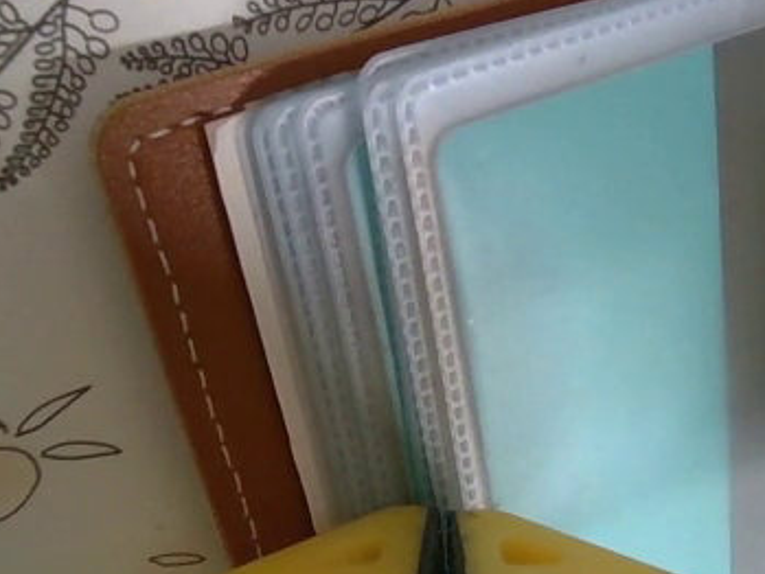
- TCP correction for the brown cover at 176,323 (cm; use signs: + is right and up): (-2, 3)
- end effector approach distance the teal credit card at 586,301 (cm): 1
- the teal credit card at 586,301 side relative to gripper (left/right): right
